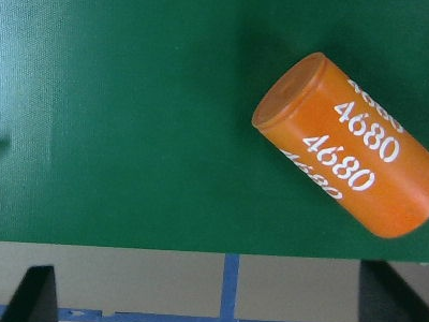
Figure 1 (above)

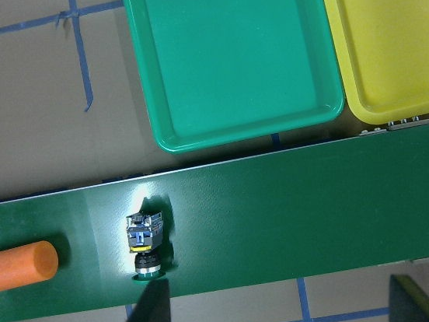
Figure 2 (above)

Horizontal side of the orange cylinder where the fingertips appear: right
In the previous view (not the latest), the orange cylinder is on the right.
